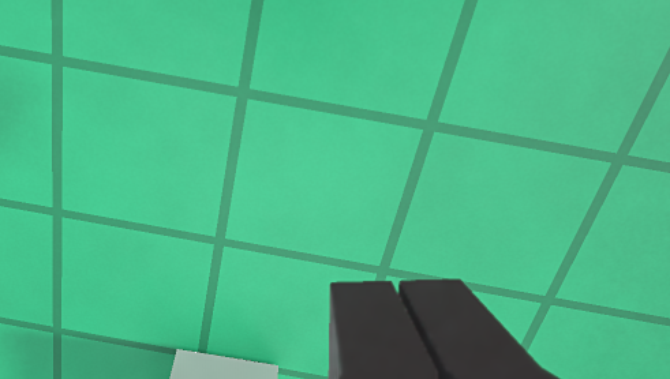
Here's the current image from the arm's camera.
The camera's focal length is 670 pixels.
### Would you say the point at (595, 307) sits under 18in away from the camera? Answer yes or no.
yes

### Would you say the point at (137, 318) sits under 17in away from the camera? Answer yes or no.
yes

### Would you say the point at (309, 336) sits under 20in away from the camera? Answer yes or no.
yes

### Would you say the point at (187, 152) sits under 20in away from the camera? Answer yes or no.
yes

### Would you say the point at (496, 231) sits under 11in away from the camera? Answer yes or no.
yes

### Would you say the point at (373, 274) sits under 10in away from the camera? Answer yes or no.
yes

